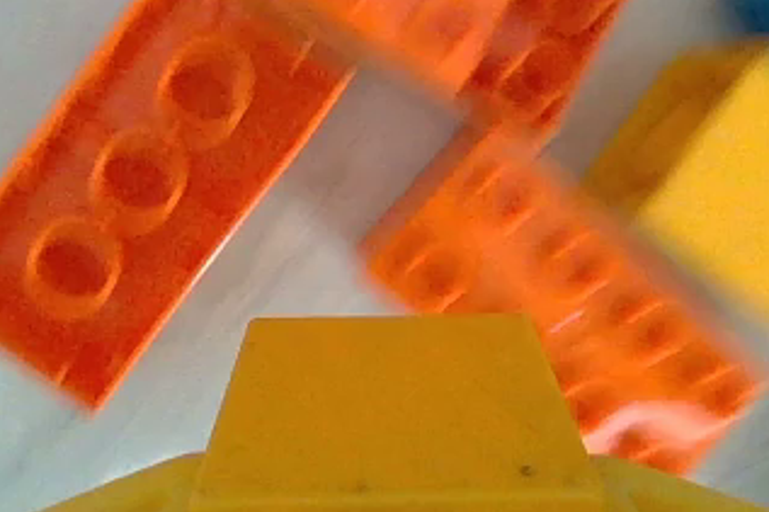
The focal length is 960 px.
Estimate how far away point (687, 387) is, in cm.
15.2
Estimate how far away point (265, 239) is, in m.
0.16
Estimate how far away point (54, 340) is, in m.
0.14
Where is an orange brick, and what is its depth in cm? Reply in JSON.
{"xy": [188, 112], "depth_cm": 14.0}
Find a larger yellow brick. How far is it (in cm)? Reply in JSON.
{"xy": [753, 161], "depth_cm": 13.9}
